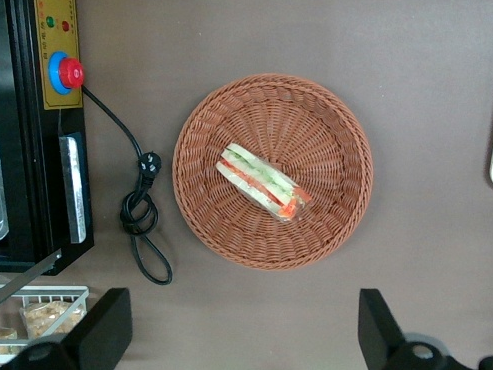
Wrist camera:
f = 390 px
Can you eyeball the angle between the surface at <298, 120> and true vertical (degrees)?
88
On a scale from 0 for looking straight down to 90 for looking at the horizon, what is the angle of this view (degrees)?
15
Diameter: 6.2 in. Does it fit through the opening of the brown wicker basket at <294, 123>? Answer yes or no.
yes
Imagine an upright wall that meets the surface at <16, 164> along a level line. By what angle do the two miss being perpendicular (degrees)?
3
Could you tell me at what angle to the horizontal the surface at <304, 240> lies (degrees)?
52
